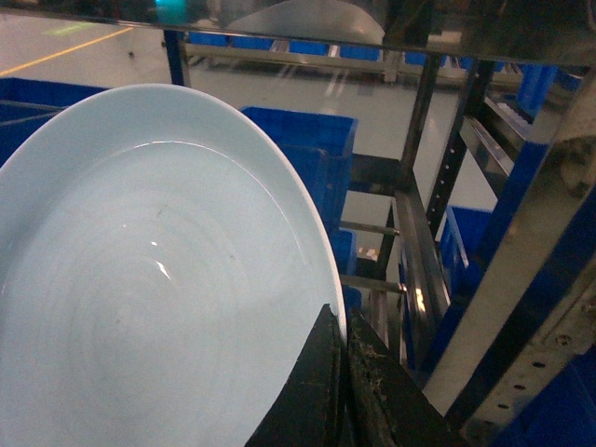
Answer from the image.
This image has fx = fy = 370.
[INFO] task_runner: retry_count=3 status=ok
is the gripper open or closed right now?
It looks closed, with its dark tip up against the edge of the white object.

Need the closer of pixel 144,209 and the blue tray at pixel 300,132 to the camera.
Pixel 144,209

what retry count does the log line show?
The retry count is 3.

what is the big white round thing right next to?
the dark gripper tip

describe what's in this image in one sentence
A round white plate-like object fills the lower left at the end of a dark gripper, with a metal frame, blue bins and a grey floor behind it.

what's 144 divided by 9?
144 divided by 9 is 16.

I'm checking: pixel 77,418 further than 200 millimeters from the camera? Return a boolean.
False

